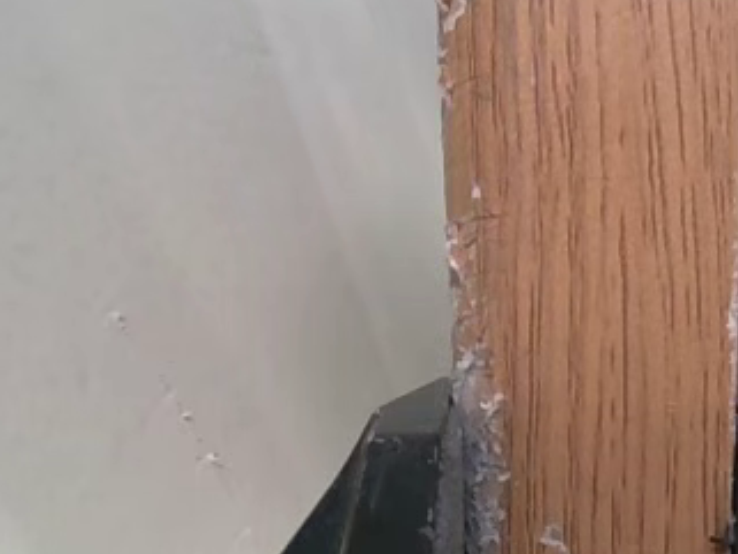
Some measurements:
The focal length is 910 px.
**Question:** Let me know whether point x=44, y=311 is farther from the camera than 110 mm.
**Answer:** yes

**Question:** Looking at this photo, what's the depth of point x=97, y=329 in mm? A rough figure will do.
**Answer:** around 178 mm

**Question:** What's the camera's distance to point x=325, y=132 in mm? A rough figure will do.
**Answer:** around 292 mm

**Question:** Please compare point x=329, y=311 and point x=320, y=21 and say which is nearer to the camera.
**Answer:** point x=329, y=311

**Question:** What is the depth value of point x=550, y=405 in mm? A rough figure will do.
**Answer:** around 80 mm

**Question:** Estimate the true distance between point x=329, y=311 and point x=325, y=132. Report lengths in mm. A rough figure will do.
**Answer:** around 65 mm

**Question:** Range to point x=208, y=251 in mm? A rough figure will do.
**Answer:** around 218 mm

